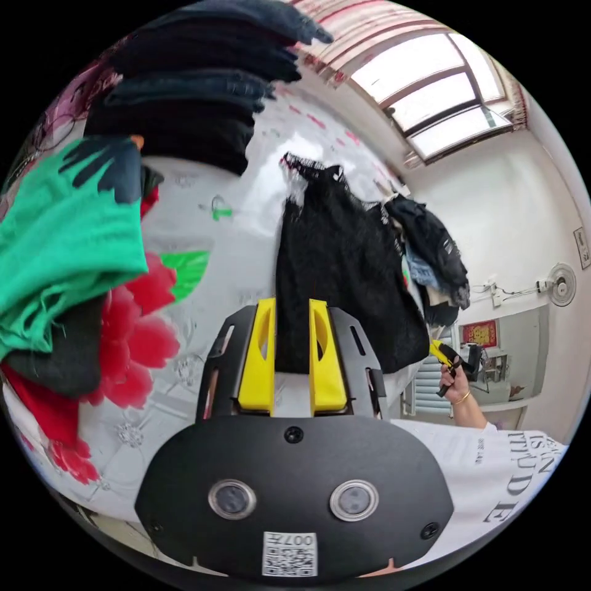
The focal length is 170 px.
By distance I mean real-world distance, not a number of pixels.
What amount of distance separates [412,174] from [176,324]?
2.500m

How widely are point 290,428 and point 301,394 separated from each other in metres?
0.198

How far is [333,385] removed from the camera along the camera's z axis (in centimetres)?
6.8

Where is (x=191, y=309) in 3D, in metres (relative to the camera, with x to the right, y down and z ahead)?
(-0.115, 0.009, 0.169)

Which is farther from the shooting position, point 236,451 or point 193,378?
point 193,378

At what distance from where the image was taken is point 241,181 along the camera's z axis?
0.247 meters

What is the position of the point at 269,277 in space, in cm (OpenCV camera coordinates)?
(-4.0, -3.3, 23.9)

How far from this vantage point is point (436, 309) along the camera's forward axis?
637 mm

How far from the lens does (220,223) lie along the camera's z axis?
0.691ft

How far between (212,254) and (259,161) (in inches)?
9.85

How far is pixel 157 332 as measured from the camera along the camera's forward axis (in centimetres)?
14.1

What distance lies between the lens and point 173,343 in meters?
0.149

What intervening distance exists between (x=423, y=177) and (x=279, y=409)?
2.456 m

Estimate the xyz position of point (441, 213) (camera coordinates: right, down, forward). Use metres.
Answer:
(1.583, -0.961, 1.369)

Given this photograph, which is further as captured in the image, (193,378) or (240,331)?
(193,378)

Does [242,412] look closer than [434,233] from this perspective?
Yes

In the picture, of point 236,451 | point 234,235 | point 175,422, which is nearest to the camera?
point 236,451

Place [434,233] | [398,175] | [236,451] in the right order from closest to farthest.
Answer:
[236,451], [434,233], [398,175]

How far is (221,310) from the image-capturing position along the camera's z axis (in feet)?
0.621

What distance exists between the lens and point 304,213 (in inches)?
12.25

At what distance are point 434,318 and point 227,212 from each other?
893mm

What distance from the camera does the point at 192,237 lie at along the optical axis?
0.184m

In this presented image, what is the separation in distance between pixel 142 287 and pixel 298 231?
0.805 feet
